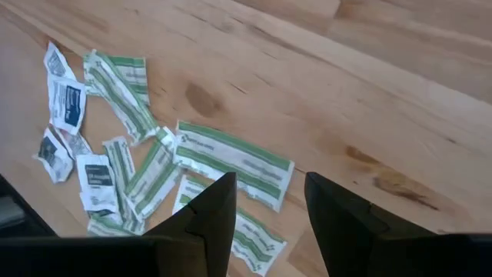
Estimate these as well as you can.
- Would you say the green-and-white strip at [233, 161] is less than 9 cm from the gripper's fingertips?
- yes
